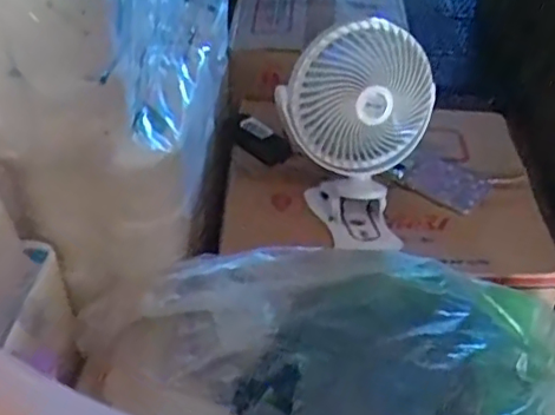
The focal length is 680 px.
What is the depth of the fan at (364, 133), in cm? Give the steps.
Edges: (355, 20), (355, 250)
Actual size ≈ 27.3 cm
Apparent size = 250 - 20 = 230 px
Distance = focal length · actual size / apparent size = 680 · 27.3 / 230 = 80.7 cm
